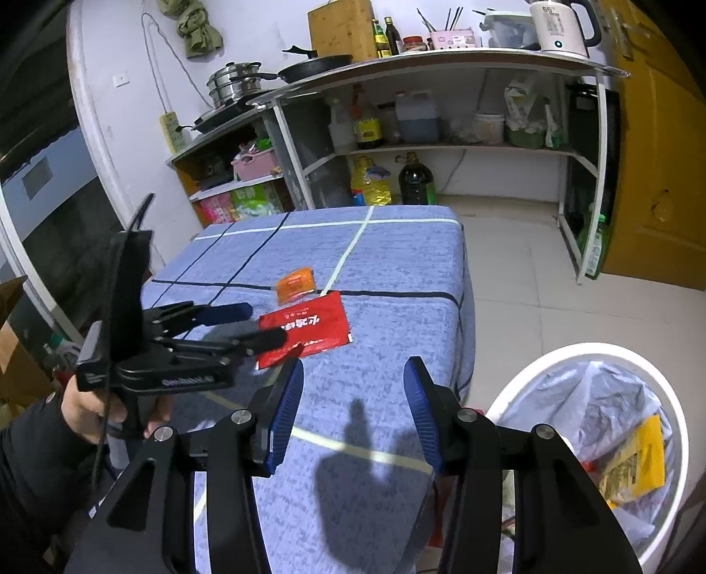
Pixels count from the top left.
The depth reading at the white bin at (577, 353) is 177mm.
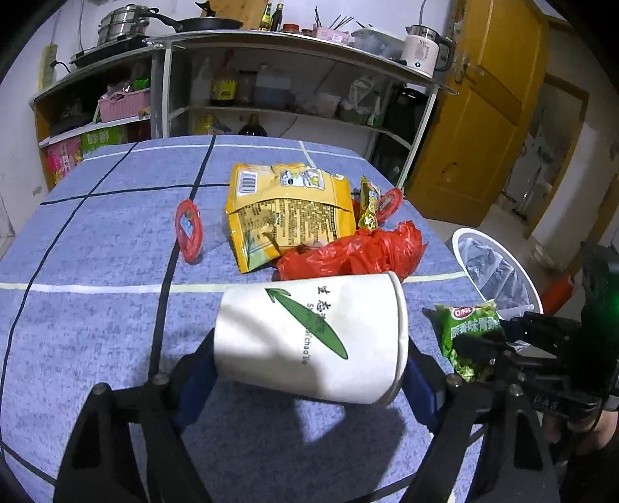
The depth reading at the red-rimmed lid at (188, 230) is 161mm.
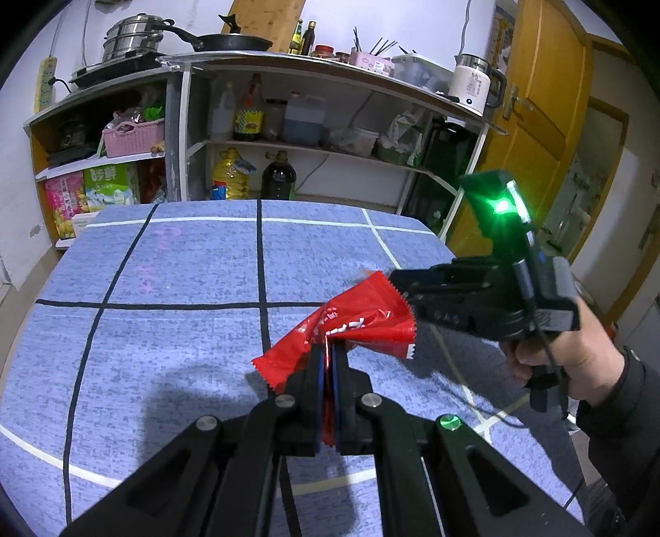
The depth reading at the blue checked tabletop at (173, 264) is 232mm.
